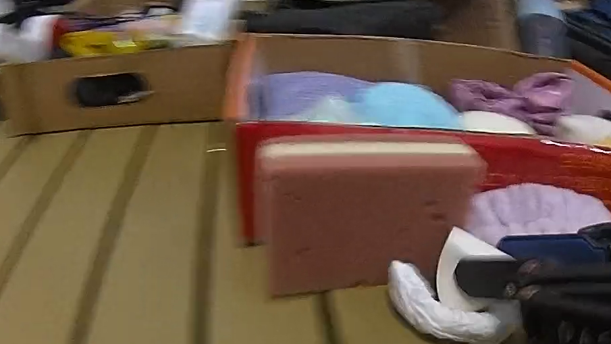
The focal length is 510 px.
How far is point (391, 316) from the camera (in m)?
0.23
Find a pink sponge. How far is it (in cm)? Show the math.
Location: (345, 207)
Edges: (260, 218), (469, 198)
Apparent span = sqrt((469 - 260)**2 + (218 - 198)**2) = 210 px
Actual span ~ 9.6 cm
Depth = focal length * actual span / apparent span = 510 * 9.6 / 210 = 23.3 cm
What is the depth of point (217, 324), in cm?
21.7
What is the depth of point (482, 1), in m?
0.60
